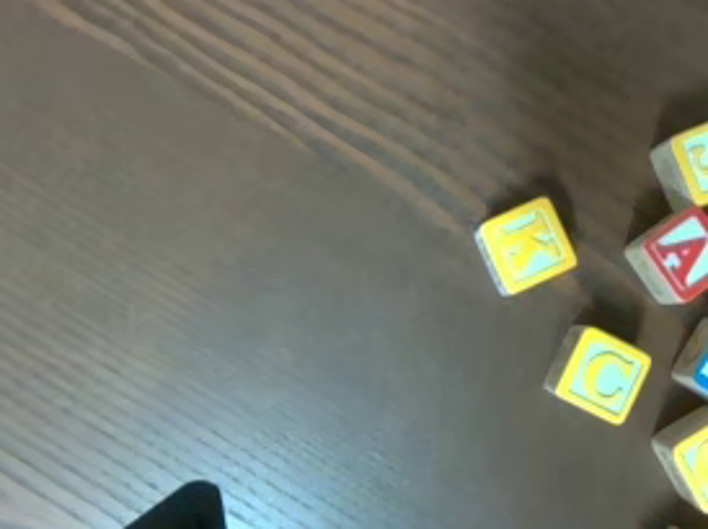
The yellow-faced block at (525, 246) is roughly 32mm across.
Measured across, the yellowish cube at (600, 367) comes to 34mm.
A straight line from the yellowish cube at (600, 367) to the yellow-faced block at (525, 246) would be 55mm long.
